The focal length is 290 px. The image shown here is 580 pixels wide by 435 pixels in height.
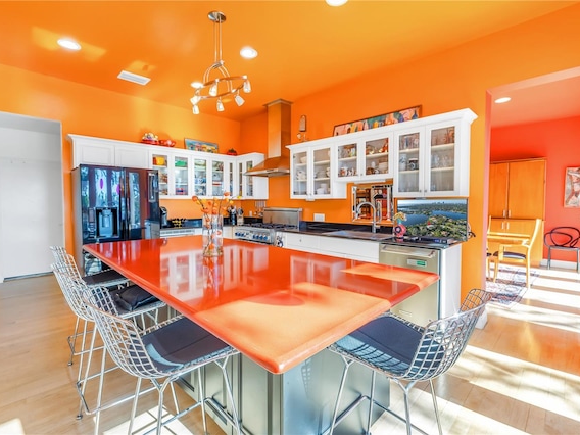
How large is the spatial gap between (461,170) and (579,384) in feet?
6.19

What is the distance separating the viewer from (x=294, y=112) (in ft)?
15.7

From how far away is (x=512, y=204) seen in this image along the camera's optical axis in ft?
19.5

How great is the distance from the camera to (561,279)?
15.8ft

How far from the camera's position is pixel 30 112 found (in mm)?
3783

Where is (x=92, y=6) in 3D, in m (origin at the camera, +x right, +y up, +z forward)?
(-1.67, 1.78, 2.47)

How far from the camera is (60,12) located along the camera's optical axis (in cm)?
256

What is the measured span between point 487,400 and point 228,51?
378 cm

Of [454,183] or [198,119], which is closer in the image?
[454,183]

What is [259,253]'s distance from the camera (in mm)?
2181

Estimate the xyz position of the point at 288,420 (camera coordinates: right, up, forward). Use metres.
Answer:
(-0.01, -0.85, 1.23)

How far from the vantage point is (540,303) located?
369 centimetres

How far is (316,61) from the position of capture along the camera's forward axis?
3.43 m

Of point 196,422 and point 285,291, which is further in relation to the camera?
point 196,422

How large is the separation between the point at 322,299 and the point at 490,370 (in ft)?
6.50

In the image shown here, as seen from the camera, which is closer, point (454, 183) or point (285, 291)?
point (285, 291)

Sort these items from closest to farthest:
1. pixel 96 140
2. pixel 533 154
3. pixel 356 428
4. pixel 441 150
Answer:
pixel 356 428, pixel 441 150, pixel 96 140, pixel 533 154

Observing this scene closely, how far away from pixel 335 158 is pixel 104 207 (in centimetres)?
309

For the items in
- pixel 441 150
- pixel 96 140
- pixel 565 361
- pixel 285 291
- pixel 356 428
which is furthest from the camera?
pixel 96 140

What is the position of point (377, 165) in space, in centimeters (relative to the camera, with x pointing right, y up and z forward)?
(107, 63, 359)

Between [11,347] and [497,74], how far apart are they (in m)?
5.16

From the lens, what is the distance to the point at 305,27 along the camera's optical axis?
274 centimetres

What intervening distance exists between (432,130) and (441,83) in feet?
2.07
